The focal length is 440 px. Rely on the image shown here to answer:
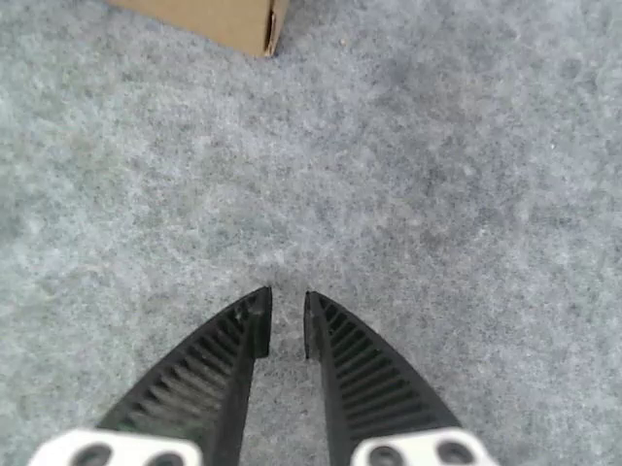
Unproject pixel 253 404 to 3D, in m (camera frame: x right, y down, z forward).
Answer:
(-0.019, 0.049, 0.127)

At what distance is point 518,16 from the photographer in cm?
15.5

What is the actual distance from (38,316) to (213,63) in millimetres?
88

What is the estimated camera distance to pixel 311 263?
0.13 metres

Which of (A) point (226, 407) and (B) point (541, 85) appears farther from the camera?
(B) point (541, 85)

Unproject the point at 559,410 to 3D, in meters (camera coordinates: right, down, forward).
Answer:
(0.079, 0.058, 0.145)

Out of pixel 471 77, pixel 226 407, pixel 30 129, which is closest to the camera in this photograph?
pixel 226 407

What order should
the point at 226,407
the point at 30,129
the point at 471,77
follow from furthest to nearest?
the point at 471,77 → the point at 30,129 → the point at 226,407

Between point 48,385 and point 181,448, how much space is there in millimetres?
73

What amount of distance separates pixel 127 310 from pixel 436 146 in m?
0.11

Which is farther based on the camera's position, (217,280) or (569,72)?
(569,72)

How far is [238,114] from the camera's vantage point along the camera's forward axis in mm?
134

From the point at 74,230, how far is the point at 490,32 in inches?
5.81

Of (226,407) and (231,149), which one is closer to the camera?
(226,407)

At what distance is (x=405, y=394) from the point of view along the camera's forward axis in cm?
9.1

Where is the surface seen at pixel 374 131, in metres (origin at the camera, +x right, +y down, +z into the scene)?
(0.018, -0.033, 0.141)

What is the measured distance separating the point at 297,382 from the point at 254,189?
0.06 meters

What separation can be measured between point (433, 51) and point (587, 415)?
0.433 ft

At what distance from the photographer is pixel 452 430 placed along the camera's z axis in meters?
0.08

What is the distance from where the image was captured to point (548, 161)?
151 mm

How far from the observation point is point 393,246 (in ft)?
0.45

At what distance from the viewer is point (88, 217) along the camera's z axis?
0.12 metres

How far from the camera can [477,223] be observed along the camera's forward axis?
0.474 ft
